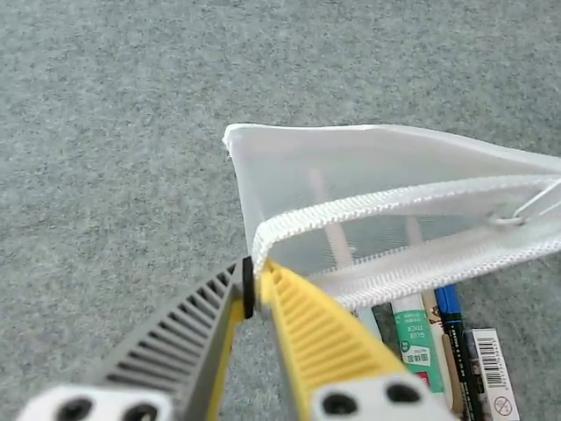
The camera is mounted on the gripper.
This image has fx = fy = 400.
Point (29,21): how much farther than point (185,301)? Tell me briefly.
26.0 cm.
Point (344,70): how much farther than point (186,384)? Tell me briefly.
28.1 cm.
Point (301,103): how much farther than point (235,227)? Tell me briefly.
5.1 cm.
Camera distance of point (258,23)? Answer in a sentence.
It's roughly 38.0 cm from the lens.
